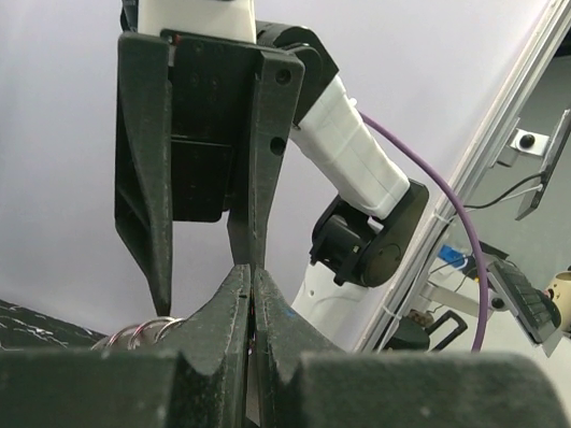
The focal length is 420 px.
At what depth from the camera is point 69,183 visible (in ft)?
2.29

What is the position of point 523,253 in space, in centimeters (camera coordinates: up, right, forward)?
(-31.1, 187.1, 342.3)

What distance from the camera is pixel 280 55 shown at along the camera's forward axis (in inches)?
8.04

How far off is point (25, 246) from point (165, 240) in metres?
0.68

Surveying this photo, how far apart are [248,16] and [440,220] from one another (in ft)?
2.29

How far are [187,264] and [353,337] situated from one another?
1.224 ft

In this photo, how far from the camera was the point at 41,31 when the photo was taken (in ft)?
2.08

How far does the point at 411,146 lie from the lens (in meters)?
0.79

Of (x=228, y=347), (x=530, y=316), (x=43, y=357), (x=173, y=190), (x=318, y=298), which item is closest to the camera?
(x=43, y=357)

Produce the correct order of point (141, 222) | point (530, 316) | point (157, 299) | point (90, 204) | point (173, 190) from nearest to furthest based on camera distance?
1. point (157, 299)
2. point (141, 222)
3. point (173, 190)
4. point (90, 204)
5. point (530, 316)

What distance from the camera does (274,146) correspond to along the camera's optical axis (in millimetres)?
208

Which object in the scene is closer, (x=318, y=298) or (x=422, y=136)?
(x=318, y=298)

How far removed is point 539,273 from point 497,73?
3.00 m

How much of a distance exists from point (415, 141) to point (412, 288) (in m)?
0.28

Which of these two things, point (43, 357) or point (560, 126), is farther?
point (560, 126)

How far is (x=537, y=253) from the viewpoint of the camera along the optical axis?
10.957 feet

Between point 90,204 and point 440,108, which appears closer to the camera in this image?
point 90,204

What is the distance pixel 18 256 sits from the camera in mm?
712

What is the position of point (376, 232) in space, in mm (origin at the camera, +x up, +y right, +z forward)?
(-21, 100, 473)

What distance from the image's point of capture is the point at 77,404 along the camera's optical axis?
30 mm

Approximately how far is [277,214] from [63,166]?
0.38 metres

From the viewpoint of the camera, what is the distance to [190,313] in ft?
2.62

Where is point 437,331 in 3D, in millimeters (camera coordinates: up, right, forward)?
(-548, 703, 1987)
